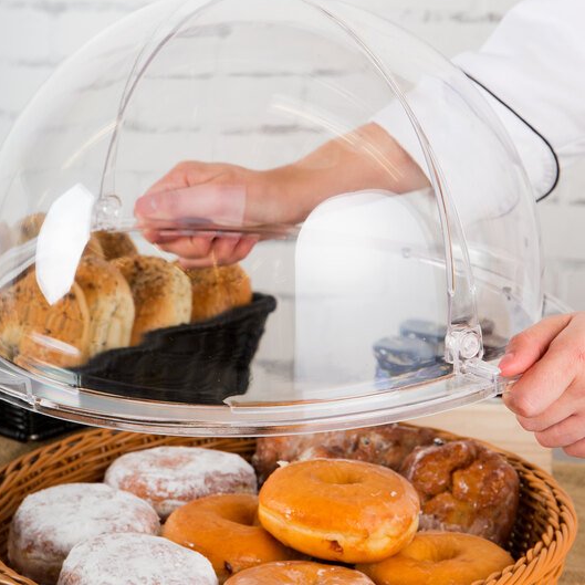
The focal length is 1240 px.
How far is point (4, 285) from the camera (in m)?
0.707
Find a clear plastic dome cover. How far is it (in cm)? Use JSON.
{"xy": [248, 229], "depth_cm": 70.4}
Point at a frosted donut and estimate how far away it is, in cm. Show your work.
Position in the image: (340, 509)
Endpoints: (260, 501), (418, 518)
Span in the image = √((418 - 260)² + (518 - 501)²) = 159 px
Actual span ≈ 9.0 cm
Depth = focal length × actual span / span in the image = 1240 × 9.0 / 159 = 70.2 cm
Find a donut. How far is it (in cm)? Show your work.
Position in the image: (342, 446)
Endpoints: (253, 455), (435, 437)
Span in the image = √((435 - 253)² + (455 - 437)²) = 183 px
Actual span ≈ 12.3 cm
Depth = focal length × actual span / span in the image = 1240 × 12.3 / 183 = 83.3 cm
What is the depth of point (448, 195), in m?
0.697
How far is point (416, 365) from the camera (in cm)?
65.2
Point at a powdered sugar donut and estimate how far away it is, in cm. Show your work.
Position in the image: (179, 476)
Endpoints: (104, 478), (254, 473)
Span in the image = √((254 - 104)² + (478 - 473)²) = 150 px
Actual span ≈ 9.8 cm
Depth = focal length × actual span / span in the image = 1240 × 9.8 / 150 = 81.0 cm
